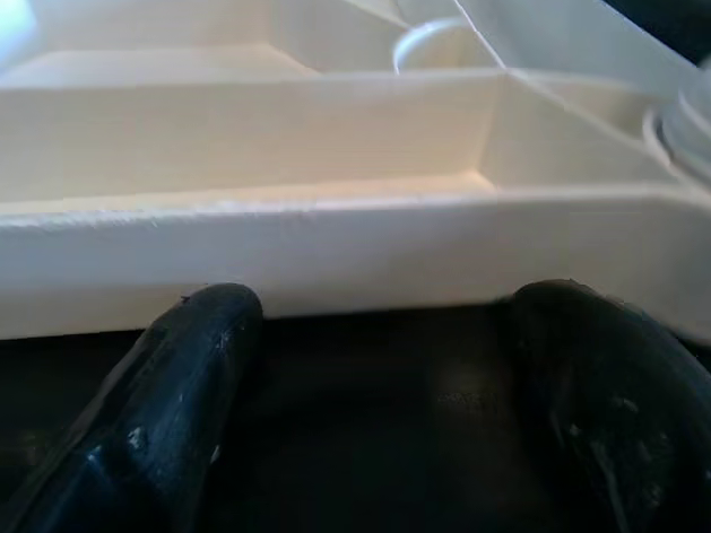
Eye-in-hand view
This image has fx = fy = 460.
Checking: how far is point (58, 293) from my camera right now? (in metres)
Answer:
0.084 m
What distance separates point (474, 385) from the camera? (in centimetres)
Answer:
9.5 cm
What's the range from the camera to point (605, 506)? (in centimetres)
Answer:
6.7 cm
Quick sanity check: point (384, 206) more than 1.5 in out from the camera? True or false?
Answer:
True
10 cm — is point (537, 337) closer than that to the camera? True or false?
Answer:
True
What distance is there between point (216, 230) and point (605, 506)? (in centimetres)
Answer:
7.5 cm
